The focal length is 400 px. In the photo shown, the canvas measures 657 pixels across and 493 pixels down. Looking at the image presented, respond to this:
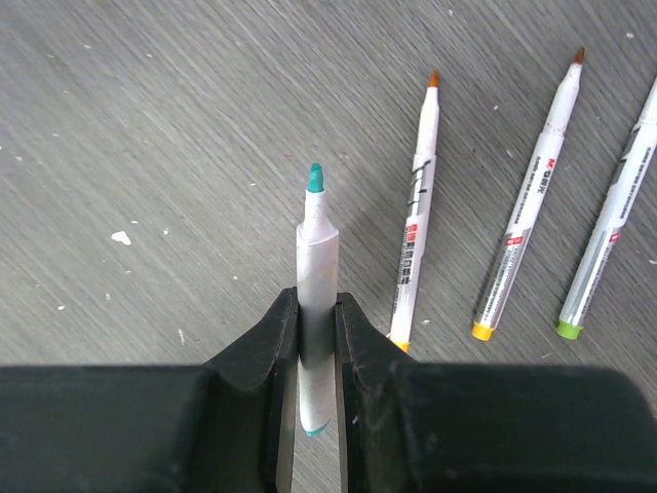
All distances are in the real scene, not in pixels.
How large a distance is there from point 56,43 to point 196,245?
0.400 feet

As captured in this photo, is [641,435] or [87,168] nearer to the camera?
[641,435]

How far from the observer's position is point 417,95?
0.184 metres

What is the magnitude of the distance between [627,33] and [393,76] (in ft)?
0.317

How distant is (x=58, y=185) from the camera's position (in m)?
0.219

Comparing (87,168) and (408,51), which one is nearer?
(408,51)

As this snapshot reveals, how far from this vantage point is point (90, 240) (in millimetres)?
225

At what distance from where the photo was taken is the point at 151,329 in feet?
0.766

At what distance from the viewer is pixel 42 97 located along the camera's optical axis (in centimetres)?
20.8

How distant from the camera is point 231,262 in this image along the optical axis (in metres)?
0.216

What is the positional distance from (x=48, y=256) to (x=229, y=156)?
0.126m

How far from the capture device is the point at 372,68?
183mm

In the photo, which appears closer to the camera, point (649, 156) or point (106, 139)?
point (649, 156)

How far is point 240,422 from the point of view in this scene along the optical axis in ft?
0.165

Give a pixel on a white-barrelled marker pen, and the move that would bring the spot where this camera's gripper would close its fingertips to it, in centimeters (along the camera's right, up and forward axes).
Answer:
(316, 241), offset (0.0, 2.0, -3.7)

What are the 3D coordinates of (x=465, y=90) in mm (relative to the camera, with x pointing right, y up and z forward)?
(64, 72, 180)

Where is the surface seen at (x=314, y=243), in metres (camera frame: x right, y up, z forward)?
(-0.002, 0.002, 0.112)

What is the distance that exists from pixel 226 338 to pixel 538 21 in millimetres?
216
